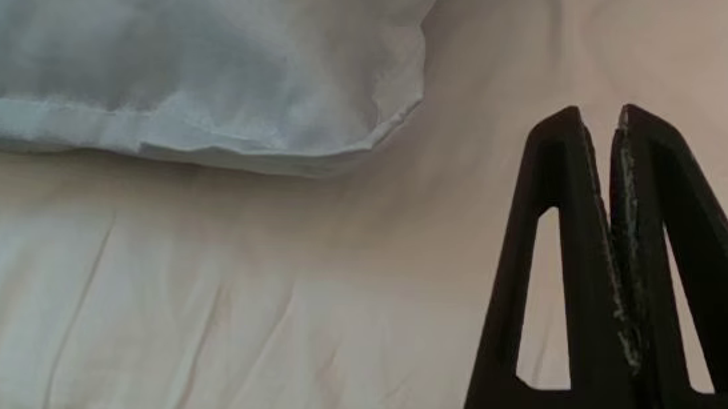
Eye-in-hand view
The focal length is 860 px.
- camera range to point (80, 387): 36.3 cm
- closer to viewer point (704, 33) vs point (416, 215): Point (416, 215)
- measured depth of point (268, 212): 38.2 cm
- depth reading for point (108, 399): 35.9 cm
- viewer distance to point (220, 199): 39.2 cm
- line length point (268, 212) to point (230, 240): 1.9 cm
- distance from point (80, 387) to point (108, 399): 1.3 cm
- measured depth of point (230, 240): 37.8 cm
